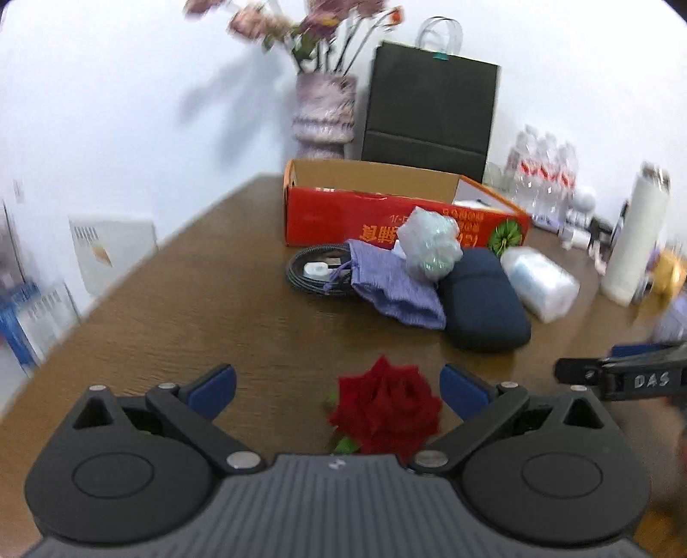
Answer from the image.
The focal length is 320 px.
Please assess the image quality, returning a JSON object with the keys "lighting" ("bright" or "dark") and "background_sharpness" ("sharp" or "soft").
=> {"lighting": "bright", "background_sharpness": "soft"}
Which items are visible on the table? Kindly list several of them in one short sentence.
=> The table holds a red flower, a purplish cloth, a dark rounded case, a coiled dark cord, an open box, a vase, a black bag and several bottles.
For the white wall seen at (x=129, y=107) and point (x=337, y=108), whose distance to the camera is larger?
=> The more distant is the white wall seen at (x=129, y=107).
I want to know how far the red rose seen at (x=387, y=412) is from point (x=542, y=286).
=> Around 22.3 cm, point to point.
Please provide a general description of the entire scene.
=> The photograph shows a brown tabletop set against a white wall, with a dark gripper visible in the foreground. Various items rest on the table, including an artificial-looking red flower near the gripper and an open red box farther back. Behind the box stand a vase of flowers and a black bag, while bottles and other items are gathered on the right.
